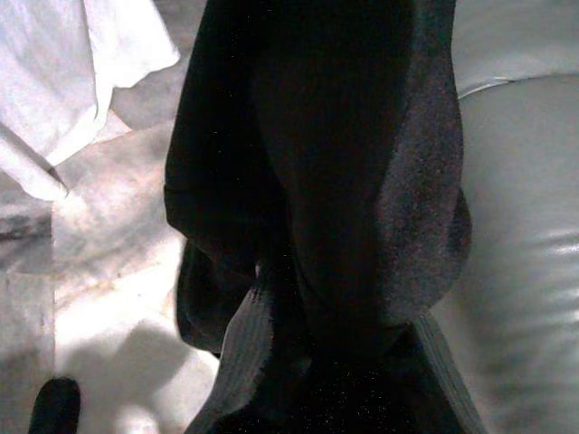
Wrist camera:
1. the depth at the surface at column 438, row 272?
~6.0 centimeters
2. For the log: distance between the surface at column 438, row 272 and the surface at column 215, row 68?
~5.7 centimeters
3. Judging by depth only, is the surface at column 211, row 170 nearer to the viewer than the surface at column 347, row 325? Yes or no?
No
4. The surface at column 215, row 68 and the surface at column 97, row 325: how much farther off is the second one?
~58.8 centimeters
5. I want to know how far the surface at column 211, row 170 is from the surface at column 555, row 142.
~37.5 centimeters
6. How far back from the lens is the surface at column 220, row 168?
~8.3 centimeters
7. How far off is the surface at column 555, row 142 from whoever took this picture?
~34.2 centimeters
